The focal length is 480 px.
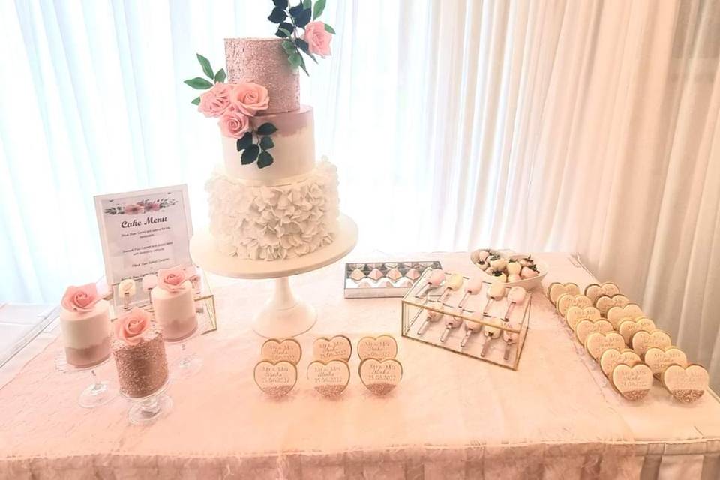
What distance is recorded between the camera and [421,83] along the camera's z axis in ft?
5.30

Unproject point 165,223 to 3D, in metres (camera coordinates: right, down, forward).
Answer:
(-0.51, -0.04, 1.24)

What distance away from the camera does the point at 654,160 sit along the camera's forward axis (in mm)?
1397

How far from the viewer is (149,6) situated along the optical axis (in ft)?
5.13

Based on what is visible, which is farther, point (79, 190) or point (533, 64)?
point (79, 190)

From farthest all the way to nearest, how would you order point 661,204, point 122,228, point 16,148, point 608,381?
point 16,148 → point 661,204 → point 122,228 → point 608,381

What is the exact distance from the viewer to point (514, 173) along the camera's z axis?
1663 millimetres

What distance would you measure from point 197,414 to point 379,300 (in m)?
0.57

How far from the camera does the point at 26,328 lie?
4.28 ft

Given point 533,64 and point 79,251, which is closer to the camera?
point 533,64

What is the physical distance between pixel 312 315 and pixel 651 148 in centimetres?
108

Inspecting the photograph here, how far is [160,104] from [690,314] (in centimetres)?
184

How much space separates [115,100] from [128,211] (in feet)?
2.31

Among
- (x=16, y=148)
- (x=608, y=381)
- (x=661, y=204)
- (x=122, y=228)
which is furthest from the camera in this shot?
(x=16, y=148)

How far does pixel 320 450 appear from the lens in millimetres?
862

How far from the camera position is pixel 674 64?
1.33 meters

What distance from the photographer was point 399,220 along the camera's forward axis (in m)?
1.81

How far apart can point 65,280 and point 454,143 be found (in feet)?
5.38

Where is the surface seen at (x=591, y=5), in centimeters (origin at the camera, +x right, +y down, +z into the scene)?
(68, -69, 139)

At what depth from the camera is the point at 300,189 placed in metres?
1.02

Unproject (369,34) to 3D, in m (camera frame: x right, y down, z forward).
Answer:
(0.03, -0.67, 1.56)

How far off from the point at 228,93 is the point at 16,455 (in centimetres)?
77

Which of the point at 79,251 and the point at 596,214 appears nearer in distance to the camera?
the point at 596,214
